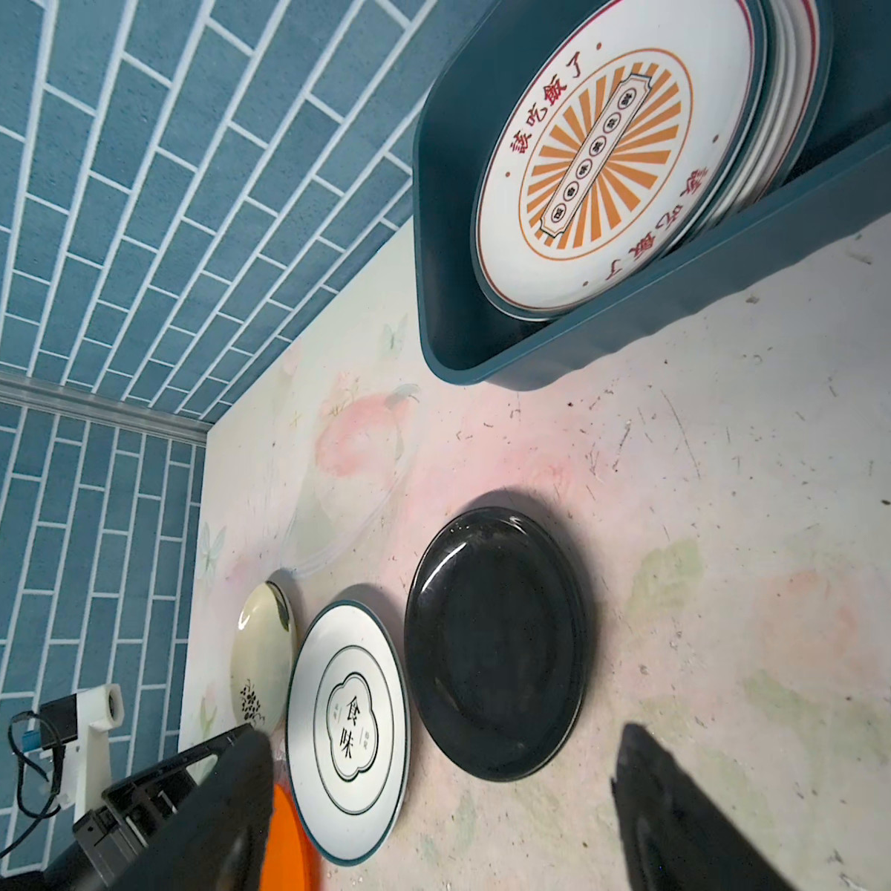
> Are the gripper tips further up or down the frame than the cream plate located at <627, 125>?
down
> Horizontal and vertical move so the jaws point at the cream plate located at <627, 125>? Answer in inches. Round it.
right: 4 in, then up: 5 in
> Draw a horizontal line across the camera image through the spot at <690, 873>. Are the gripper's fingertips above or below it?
above
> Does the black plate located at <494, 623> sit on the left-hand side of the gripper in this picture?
no
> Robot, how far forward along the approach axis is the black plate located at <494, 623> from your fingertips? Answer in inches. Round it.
7 in
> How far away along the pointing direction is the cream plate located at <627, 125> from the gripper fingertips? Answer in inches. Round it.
11 in
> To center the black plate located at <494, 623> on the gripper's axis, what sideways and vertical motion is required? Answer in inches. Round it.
right: 2 in, then down: 6 in
